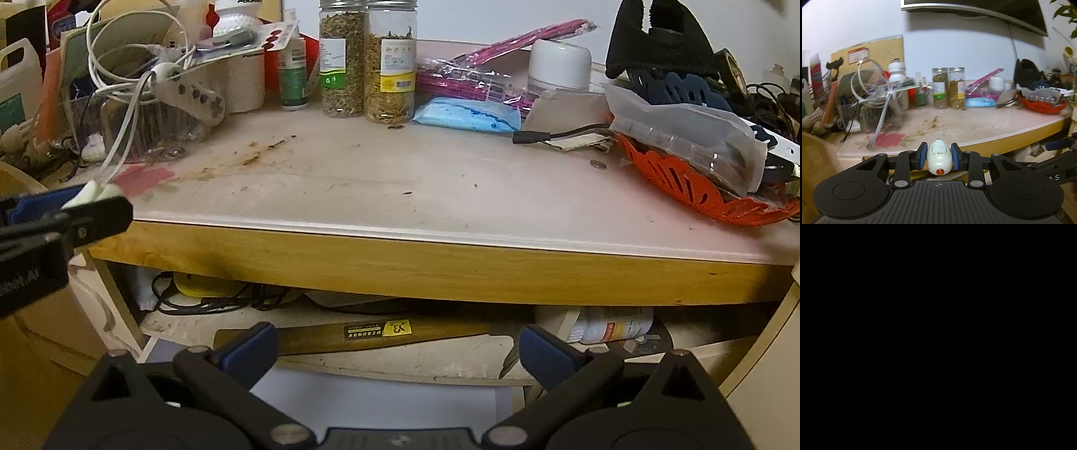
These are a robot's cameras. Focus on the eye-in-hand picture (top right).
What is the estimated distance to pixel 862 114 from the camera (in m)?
0.280

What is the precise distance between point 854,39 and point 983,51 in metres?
0.674

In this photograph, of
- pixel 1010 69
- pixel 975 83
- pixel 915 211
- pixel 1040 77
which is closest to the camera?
pixel 915 211

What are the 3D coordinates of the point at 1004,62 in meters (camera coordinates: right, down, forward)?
(0.377, -0.308, 0.620)

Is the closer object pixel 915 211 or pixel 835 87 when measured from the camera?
pixel 915 211

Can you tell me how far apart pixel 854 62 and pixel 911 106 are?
0.340 meters

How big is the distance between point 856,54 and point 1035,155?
888 millimetres

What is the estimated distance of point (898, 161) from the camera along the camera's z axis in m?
0.086

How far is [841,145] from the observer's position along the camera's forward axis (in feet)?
0.802

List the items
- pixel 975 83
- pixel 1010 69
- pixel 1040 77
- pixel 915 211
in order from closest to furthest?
pixel 915 211 < pixel 1040 77 < pixel 975 83 < pixel 1010 69

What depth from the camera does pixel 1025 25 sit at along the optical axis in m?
0.476

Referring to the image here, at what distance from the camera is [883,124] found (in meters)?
0.319

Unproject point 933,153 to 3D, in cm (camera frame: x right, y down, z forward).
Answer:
(-0.6, 3.8, 13.0)

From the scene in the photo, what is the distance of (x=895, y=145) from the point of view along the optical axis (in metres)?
0.254

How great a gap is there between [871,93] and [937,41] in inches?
15.39

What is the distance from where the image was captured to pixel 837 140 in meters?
0.267

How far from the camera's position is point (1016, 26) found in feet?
1.733

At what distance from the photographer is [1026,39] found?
1.902 feet

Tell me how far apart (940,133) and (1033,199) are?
25.9 centimetres

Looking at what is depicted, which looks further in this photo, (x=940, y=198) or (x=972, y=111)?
(x=972, y=111)

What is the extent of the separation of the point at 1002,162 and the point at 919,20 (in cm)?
64.9

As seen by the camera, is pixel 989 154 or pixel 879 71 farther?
pixel 879 71

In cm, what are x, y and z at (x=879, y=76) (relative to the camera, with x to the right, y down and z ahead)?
(-22.4, -15.2, 42.8)
